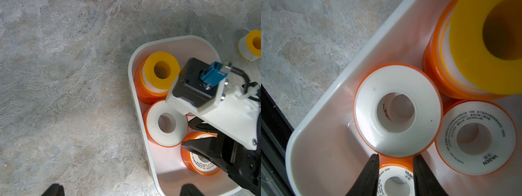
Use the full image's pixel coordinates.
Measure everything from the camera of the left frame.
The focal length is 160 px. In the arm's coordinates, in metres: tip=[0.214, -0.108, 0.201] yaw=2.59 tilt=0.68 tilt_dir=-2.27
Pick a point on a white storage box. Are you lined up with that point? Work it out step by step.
White storage box: at (134, 93)
Spot straight below the gripper: (110, 152)
Error right in the image ≈ 0.035 m
Error up in the image ≈ 0.088 m
Image right, in the arm's axes = (cos(yaw), sin(yaw)) = (cos(2.59), sin(2.59)) = (-0.852, 0.524)
Image up, in the arm's axes = (-sin(yaw), cos(yaw)) = (-0.524, -0.852)
Move = error right × image right + error up × image up = 0.035 × (-0.852, 0.524) + 0.088 × (-0.524, -0.852) = (-0.076, -0.057) m
New position = tip + move = (0.214, -0.108) + (-0.076, -0.057) = (0.138, -0.165) m
Length of the move = √((-0.076)² + (-0.057)²) = 0.095 m
Lined up (within 0.02 m)? 0.095 ≥ 0.02, so no
